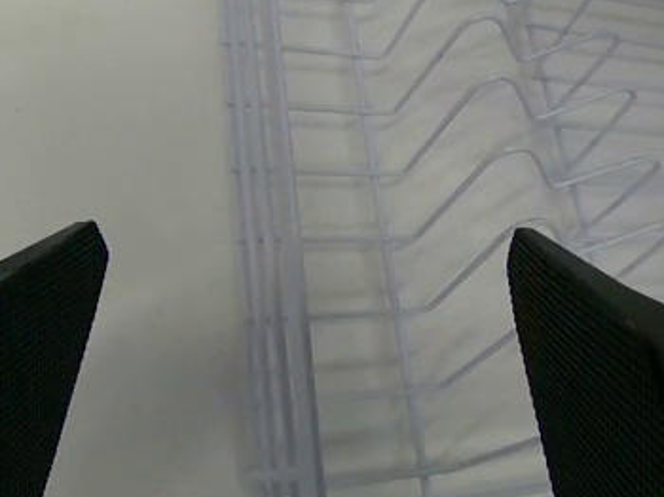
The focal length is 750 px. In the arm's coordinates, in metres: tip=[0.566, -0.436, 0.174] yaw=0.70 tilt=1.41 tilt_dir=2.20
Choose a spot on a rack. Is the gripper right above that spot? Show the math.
Rack: at (467, 61)
Where the gripper would land: (159, 380)
Offset right in the picture ~ 0.134 m
Offset up in the picture ~ 0.170 m
Picture right, in the arm's axes = (cos(yaw), sin(yaw)) = (cos(0.70), sin(0.70)) = (0.765, 0.644)
Picture up, in the arm's axes = (-sin(yaw), cos(yaw)) = (-0.644, 0.765)
Move = offset right * picture right + offset up * picture up = 0.134 * (0.765, 0.644) + 0.170 * (-0.644, 0.765) = (-0.007, 0.216) m
Goal = tip + move = (0.566, -0.436) + (-0.007, 0.216) = (0.559, -0.220) m
Distance to move = sqrt((-0.007)**2 + 0.216**2) = 0.216 m
Lined up (within 0.02 m)? 0.216 >= 0.02, so no
